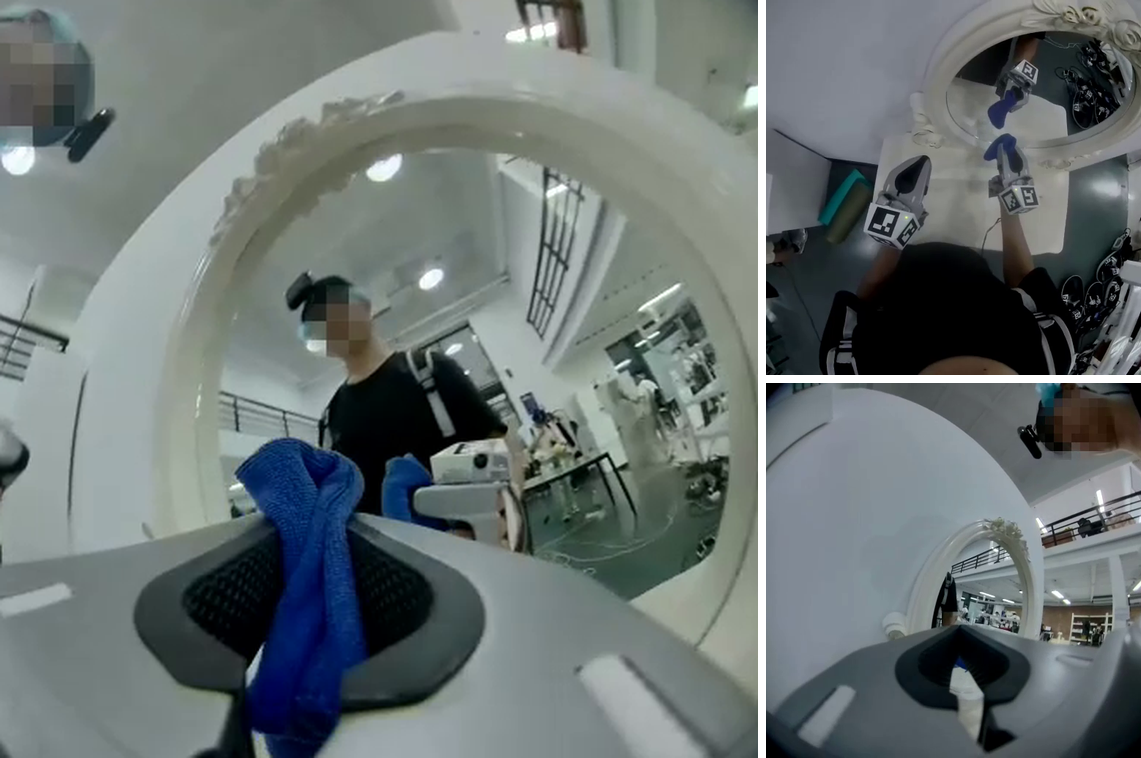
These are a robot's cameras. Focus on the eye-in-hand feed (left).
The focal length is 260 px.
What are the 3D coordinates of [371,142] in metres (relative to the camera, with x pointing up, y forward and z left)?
(0.291, 0.262, -0.008)

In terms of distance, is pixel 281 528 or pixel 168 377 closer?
pixel 281 528

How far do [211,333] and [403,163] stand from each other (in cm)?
486.0

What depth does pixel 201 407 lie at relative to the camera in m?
0.26

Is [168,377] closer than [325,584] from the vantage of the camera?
No

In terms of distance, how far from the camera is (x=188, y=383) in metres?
0.25

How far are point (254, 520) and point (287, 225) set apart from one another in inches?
15.05

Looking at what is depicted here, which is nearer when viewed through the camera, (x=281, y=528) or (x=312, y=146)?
(x=281, y=528)

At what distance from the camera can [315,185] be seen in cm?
30.6

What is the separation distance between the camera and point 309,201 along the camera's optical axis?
0.32 m

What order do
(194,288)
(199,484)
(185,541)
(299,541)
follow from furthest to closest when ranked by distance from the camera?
(194,288), (199,484), (299,541), (185,541)

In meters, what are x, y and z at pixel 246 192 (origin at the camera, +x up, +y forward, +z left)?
(0.257, 0.276, 0.166)

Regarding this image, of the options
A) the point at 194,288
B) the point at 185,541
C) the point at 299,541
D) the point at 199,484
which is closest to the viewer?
the point at 185,541

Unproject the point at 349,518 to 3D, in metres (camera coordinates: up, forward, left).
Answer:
(-0.055, 0.096, 0.010)

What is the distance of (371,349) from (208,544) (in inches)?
25.35

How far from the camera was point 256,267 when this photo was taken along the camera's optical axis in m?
0.33

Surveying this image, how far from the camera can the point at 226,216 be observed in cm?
28.1

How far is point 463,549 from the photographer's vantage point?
75 mm

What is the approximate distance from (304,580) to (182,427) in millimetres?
240

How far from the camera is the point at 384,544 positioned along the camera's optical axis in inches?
3.14

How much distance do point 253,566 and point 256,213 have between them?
15.09 inches

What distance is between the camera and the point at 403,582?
2.68 inches
